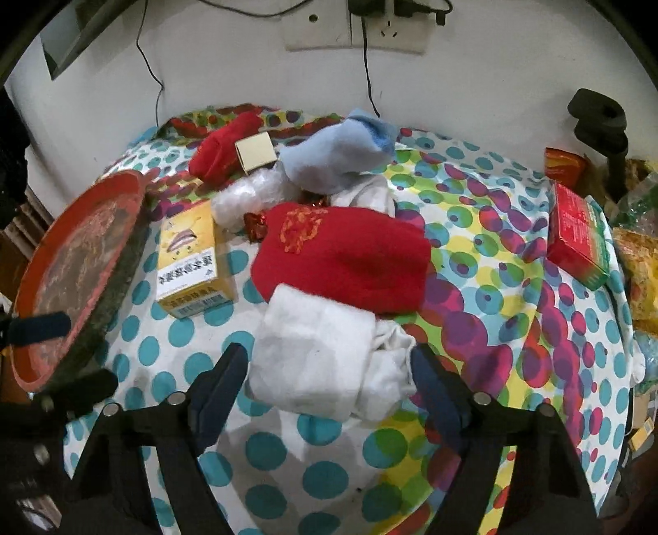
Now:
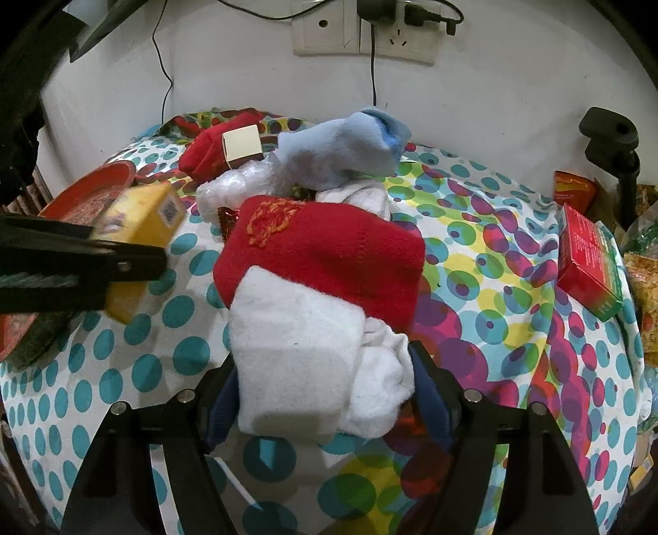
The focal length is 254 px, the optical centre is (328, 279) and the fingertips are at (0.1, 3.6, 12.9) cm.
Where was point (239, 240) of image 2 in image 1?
[273, 247]
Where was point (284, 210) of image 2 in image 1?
[312, 220]
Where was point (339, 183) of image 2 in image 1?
[346, 185]
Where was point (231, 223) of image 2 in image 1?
[256, 226]
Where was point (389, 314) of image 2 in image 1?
[402, 300]
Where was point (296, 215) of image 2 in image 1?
[322, 223]
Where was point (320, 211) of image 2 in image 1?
[342, 218]
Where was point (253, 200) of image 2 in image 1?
[279, 210]
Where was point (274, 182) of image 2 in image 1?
[282, 190]
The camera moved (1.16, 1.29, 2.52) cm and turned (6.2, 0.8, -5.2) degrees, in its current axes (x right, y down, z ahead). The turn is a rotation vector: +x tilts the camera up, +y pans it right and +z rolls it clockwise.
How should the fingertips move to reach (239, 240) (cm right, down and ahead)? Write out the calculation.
Same point in image 1: (273, 247)
Lens distortion: too large to triangulate
Depth ~ 11.5 cm
Right of the camera ~ -4.3 cm
Down from the camera ~ -1.9 cm
Offset = (right, down, depth) - fingertips = (-4.3, -1.9, 11.5) - (0.1, 3.6, 12.9) = (-4.4, -5.5, -1.4) cm
Between the fingers? no
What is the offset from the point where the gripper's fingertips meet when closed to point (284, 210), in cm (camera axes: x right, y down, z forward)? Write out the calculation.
Same point in image 1: (312, 220)
Lens distortion: small
Corrected for the turn = (312, 220) rotated by (-6.2, -0.8, 5.2) degrees = (313, 247)
Parallax in y = 247 - 210 = 37 px
Pixels from centre = 247 - 279 = -32 px
Depth = (focal length * move down - pixels from centre * move ahead) / parallax = (254 * 1.29 - (-32) * 2.52) / 37 = (327.66 - (-80.64)) / 37 = 408.3 / 37 = 11.0 cm
Right of the camera = (x - centre x) * depth / focal length = (284 - 328) * 11.0 / 254 = -1.9 cm
Down from the camera = (y - centre y) * depth / focal length = (210 - 279) * 11.0 / 254 = -3.0 cm
Offset = (right, down, depth) - fingertips = (-1.9, -3.0, 11.0) - (0.1, 3.6, 12.9) = (-2.0, -6.6, -1.9) cm
Between the fingers? no
